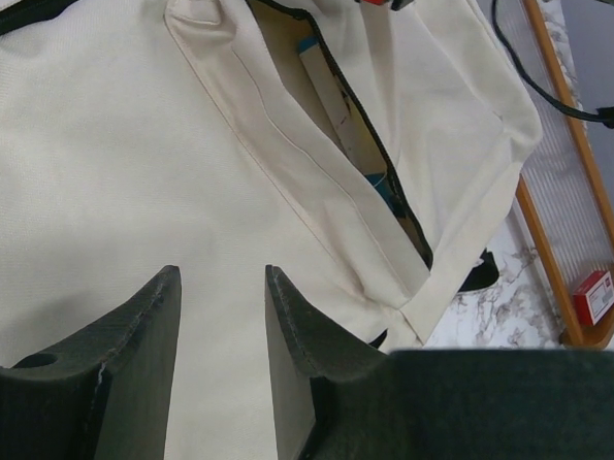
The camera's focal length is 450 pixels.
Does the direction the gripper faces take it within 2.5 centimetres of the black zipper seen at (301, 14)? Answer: no
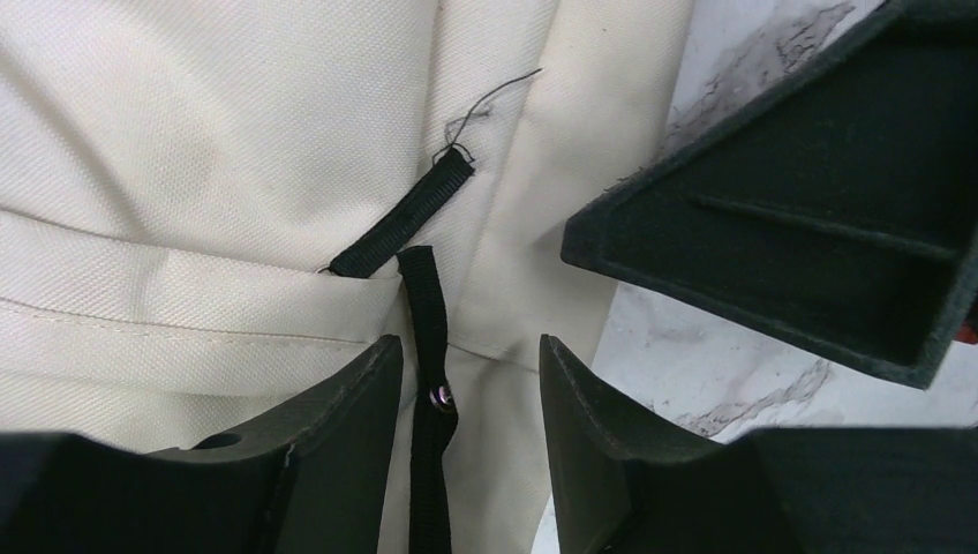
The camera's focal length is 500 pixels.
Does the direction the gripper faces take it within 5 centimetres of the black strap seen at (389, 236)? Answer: yes
